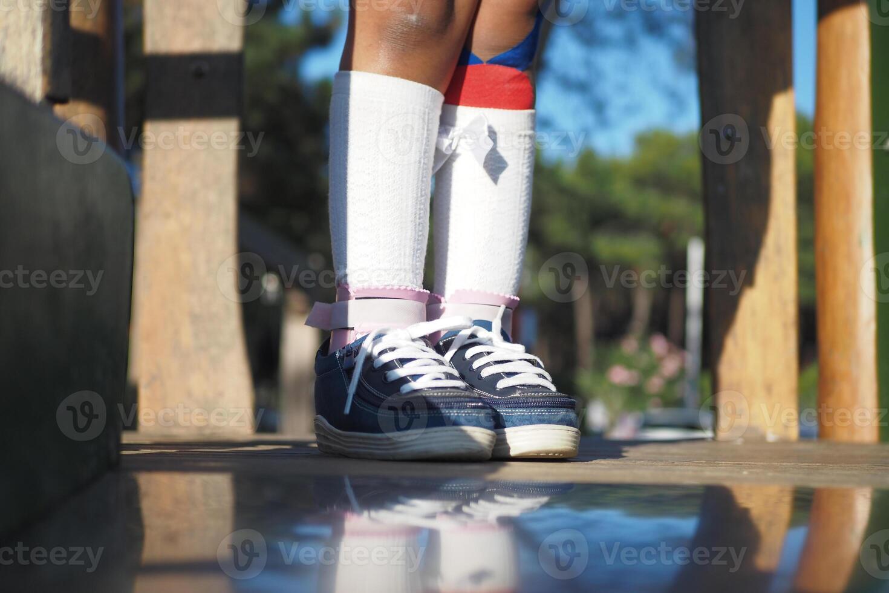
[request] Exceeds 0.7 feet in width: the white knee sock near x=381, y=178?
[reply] no
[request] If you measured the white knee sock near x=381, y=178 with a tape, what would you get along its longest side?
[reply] 0.7 feet
